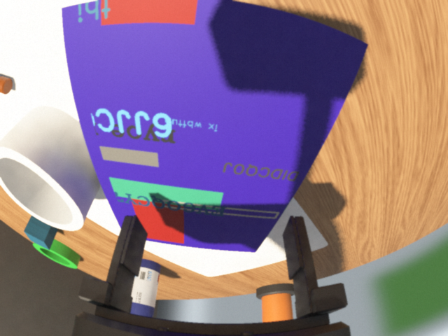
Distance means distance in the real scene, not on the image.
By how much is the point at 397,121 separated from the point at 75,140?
0.23m

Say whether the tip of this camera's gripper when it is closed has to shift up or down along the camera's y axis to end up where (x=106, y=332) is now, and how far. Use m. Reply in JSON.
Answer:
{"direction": "down", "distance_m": 0.032}

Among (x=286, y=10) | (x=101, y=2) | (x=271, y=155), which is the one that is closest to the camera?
(x=101, y=2)

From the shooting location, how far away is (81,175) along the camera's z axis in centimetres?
11.7

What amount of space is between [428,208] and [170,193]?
344 mm

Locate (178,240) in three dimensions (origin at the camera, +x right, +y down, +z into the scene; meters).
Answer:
(-0.043, 0.067, 0.184)

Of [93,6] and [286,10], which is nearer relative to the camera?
[93,6]

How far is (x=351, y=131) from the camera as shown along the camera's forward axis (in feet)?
0.41

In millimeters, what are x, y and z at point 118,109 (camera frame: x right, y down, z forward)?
(-52, -29, 91)

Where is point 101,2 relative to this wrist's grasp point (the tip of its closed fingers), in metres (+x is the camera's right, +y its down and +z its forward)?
(-0.042, -0.101, -0.064)

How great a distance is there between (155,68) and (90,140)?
6.2 cm

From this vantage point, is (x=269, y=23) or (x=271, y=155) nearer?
(x=269, y=23)

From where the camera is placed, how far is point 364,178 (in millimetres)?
156

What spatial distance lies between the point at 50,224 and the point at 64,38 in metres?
0.16

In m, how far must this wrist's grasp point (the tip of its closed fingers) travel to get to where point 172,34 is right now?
0.10

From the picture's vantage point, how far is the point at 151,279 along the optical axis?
27.9 centimetres

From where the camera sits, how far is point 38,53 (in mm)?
83

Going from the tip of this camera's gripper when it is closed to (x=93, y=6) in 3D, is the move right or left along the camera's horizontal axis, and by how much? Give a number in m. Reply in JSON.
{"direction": "left", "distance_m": 0.046}

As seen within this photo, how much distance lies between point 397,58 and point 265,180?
11.6cm

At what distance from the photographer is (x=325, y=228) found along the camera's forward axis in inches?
8.47

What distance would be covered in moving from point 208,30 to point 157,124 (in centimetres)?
5.0

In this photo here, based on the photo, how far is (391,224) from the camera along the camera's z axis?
220mm

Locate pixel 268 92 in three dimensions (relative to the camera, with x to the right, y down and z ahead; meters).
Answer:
(0.019, -0.032, 0.085)

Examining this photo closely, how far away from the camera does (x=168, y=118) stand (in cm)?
9.5

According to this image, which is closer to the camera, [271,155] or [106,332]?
[106,332]

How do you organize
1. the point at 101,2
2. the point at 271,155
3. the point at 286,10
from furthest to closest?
the point at 271,155 → the point at 286,10 → the point at 101,2

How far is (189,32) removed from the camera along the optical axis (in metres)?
0.07
